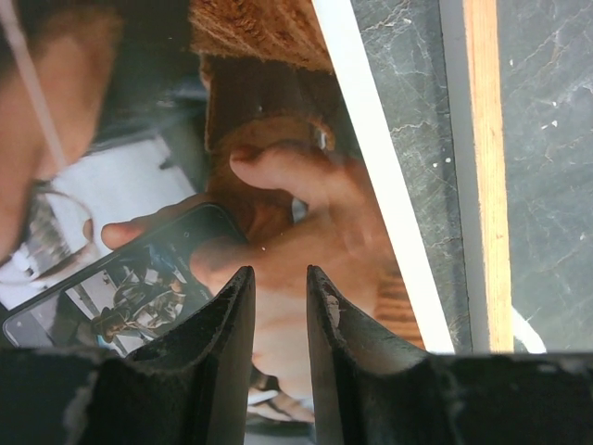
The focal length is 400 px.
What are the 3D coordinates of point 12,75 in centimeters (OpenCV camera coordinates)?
(-12.3, -6.3, 16.7)

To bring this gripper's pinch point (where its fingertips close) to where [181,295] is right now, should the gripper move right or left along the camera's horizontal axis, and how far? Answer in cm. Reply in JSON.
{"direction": "left", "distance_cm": 5.5}

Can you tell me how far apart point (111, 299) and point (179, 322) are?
0.037 metres

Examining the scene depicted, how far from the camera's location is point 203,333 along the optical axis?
0.084 metres

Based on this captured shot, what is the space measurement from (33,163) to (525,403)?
8.18 inches

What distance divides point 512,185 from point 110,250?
21.8cm

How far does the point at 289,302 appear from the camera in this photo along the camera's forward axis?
0.223 metres

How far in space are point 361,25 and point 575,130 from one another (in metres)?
0.132

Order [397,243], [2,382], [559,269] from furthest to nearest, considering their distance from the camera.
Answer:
1. [559,269]
2. [397,243]
3. [2,382]

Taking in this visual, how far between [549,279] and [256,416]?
0.200 meters

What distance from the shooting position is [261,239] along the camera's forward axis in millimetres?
209

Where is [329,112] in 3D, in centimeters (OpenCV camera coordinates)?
(1.6, -5.2, 19.2)

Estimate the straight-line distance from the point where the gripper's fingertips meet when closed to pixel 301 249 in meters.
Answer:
0.066

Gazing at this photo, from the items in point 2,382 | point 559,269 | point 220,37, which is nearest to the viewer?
point 2,382

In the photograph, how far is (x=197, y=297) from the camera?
0.214m

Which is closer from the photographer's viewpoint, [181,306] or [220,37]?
[220,37]

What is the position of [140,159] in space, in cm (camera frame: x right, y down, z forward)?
(-7.4, -3.0, 18.7)

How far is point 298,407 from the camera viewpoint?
0.814 ft

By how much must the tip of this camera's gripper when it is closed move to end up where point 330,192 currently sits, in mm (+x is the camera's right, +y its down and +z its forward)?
(24, -34, 57)

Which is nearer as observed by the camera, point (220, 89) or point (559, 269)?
point (220, 89)

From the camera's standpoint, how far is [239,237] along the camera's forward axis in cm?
20.6

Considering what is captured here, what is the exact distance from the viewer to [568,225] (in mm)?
239

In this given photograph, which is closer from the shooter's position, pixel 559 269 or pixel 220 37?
pixel 220 37

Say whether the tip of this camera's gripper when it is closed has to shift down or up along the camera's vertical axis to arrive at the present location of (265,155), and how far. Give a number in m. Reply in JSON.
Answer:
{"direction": "up", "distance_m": 0.052}

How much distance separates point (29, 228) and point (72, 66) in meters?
0.080

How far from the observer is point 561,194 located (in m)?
0.231

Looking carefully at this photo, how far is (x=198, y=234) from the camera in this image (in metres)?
0.203
